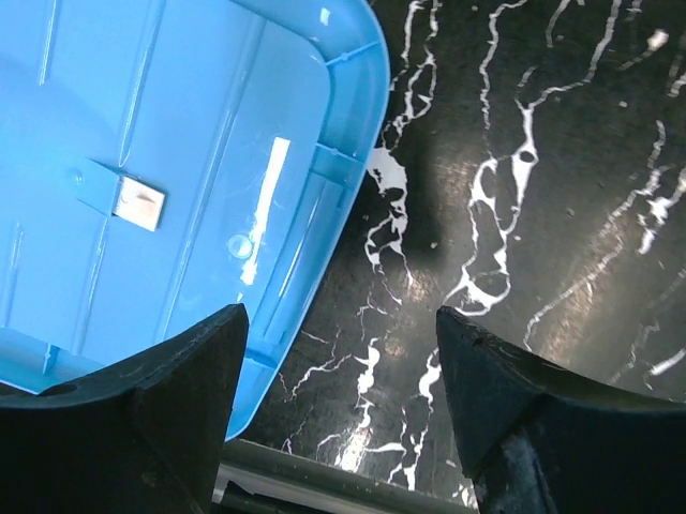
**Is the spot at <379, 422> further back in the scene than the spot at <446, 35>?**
yes

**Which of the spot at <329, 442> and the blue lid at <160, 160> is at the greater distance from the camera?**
spot at <329, 442>

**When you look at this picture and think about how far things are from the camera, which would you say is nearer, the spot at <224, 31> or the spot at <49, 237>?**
spot at <224, 31>

